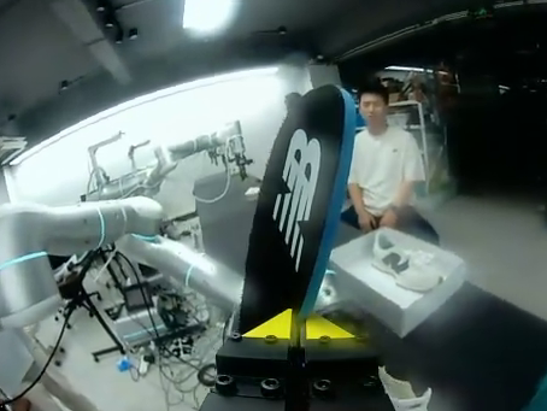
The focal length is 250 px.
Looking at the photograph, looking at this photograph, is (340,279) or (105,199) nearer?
(340,279)

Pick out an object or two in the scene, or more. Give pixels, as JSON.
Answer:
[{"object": "insole", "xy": [292, 215]}]

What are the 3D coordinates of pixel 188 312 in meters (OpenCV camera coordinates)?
(-0.725, 0.871, 1.902)

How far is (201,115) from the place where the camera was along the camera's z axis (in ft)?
14.297

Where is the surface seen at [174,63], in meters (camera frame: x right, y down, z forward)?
(-1.902, -2.618, 3.940)

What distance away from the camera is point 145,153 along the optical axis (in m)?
3.353

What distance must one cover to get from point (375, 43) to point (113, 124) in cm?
482.4

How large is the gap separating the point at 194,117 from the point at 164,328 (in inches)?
146.20

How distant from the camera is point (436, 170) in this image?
3038mm

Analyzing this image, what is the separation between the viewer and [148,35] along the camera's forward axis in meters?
2.920

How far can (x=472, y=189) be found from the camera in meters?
3.021

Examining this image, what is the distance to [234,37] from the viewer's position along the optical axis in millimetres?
4124

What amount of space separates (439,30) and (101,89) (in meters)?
5.686

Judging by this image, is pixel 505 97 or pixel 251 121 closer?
pixel 505 97

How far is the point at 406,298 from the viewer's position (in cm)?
63.9

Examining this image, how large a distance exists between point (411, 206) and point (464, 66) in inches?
132.43

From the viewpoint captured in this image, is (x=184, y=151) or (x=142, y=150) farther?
(x=142, y=150)

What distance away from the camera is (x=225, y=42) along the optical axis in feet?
13.484
